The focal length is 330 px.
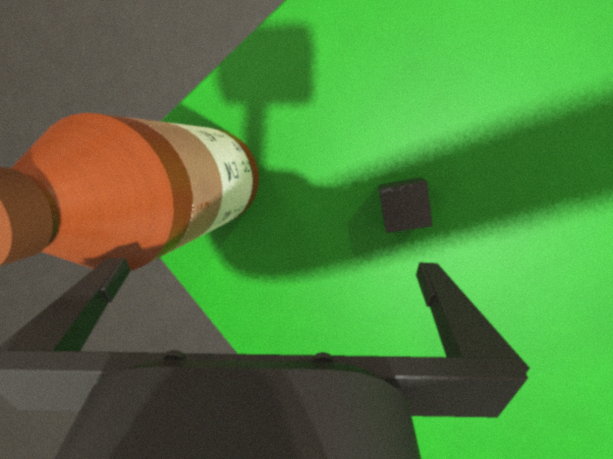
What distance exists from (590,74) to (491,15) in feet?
0.224

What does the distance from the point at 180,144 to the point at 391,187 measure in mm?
123

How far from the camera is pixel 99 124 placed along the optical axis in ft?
0.433

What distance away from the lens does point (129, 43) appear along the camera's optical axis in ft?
3.176

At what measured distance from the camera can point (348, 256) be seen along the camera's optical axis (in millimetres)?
252

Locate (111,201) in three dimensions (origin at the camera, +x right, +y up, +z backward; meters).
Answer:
(-0.071, 0.010, -0.123)

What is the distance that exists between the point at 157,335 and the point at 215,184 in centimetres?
119.4

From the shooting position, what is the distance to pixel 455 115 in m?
0.217

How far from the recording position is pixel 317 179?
0.242 metres

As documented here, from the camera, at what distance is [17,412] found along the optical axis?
1.416 m

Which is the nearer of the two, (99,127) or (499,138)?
(99,127)

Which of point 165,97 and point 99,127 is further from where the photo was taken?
point 165,97

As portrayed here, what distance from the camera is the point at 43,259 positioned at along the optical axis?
3.943 feet

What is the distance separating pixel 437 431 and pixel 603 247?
0.609 ft

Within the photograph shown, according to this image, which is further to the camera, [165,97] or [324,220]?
[165,97]

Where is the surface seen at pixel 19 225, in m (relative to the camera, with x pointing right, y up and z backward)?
(-0.083, 0.001, -0.098)

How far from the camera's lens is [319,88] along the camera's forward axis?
0.228m
